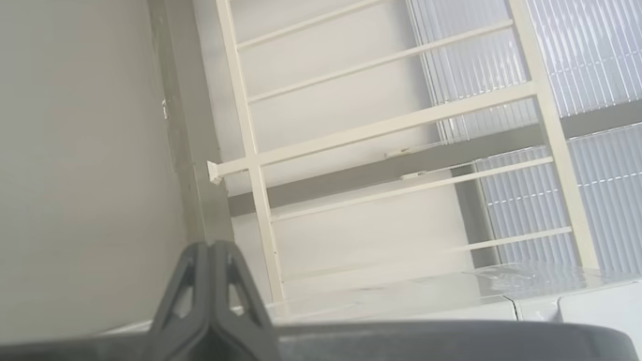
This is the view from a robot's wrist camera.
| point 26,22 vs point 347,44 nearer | Point 26,22 |
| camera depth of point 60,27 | 85 cm |
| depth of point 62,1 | 88 cm |
